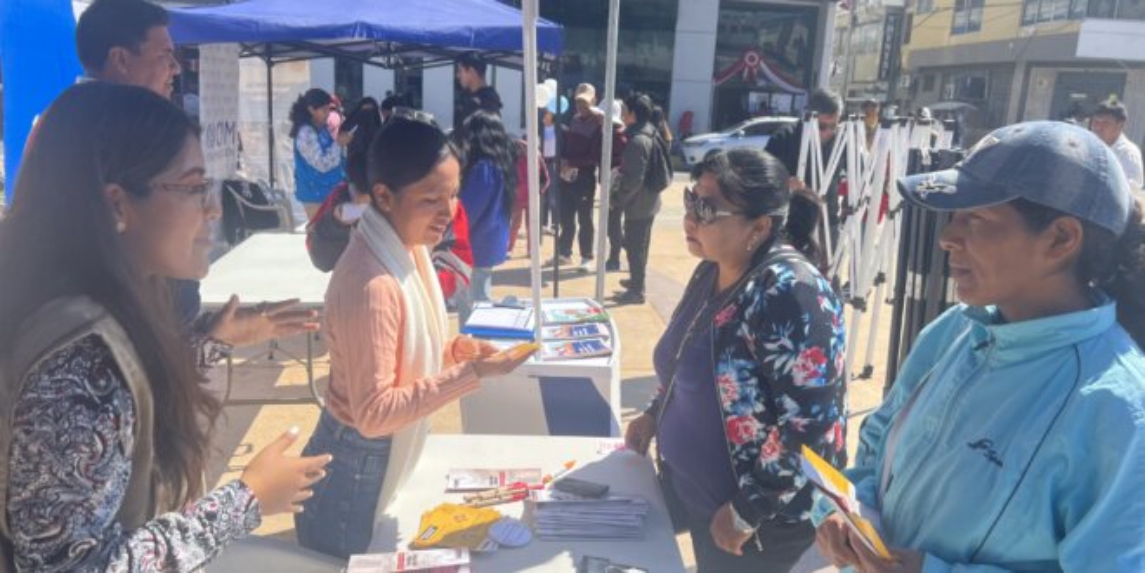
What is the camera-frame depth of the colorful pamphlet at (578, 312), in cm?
347.3
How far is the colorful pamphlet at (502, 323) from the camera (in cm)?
321.7
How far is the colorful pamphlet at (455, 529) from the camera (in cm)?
185.2
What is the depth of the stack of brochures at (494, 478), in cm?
212.7
